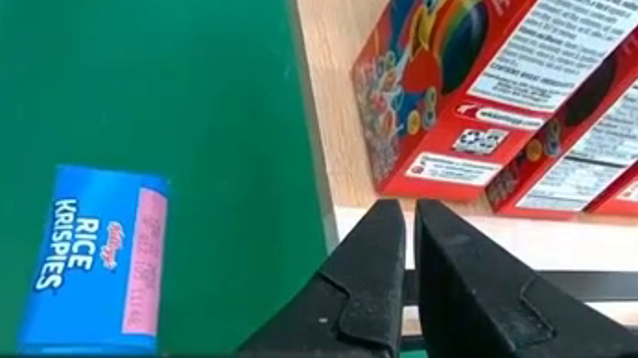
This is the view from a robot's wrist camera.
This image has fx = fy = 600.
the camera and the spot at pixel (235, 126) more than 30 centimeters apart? yep
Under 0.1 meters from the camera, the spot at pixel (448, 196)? nope
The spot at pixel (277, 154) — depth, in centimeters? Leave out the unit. 42.6
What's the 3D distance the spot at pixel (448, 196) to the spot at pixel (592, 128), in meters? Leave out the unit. 0.060
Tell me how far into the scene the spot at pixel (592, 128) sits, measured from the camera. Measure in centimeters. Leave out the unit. 20.6
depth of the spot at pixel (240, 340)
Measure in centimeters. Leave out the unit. 33.8
